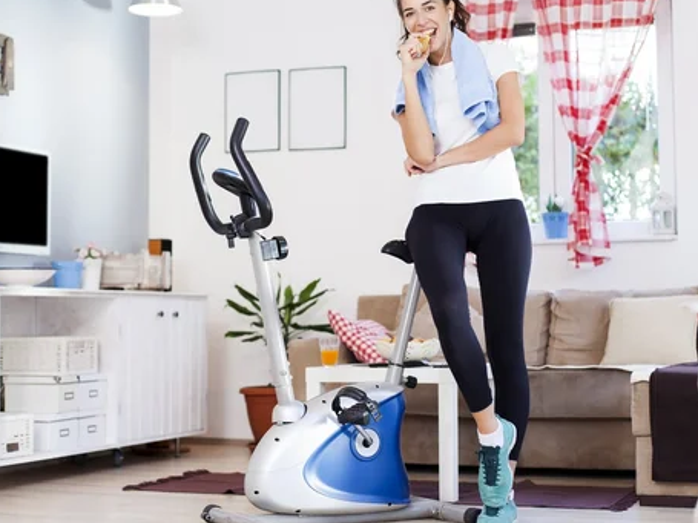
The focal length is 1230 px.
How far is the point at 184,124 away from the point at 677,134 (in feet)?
8.24

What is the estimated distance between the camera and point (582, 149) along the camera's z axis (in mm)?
5573

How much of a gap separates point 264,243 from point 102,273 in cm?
231

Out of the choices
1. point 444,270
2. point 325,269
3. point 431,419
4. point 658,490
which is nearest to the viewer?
point 444,270

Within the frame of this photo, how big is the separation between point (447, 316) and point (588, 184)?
2526mm

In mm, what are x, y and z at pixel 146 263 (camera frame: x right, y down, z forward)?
(-929, 7, 5652)

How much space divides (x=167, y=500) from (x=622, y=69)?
2843mm

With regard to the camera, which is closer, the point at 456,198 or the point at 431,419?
the point at 456,198

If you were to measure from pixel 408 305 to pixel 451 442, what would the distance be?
535 millimetres

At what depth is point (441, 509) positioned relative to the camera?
141 inches

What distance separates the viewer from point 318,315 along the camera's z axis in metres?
6.09

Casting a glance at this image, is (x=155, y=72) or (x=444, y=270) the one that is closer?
(x=444, y=270)

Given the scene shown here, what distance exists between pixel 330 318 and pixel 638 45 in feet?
6.22

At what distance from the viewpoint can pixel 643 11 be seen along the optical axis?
5519mm

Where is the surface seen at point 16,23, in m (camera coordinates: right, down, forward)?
(-1.46, -1.04, 5.39)

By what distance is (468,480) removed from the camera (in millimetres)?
4723

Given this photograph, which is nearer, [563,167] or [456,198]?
[456,198]

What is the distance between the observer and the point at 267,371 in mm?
6148

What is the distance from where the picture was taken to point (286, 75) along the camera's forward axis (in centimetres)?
624

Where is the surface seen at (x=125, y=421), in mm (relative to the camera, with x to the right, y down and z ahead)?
(-950, 677, 5237)

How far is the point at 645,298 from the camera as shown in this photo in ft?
17.0

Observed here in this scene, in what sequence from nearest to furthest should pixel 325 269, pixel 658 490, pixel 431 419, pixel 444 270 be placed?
1. pixel 444 270
2. pixel 658 490
3. pixel 431 419
4. pixel 325 269

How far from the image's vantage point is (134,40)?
20.8 ft
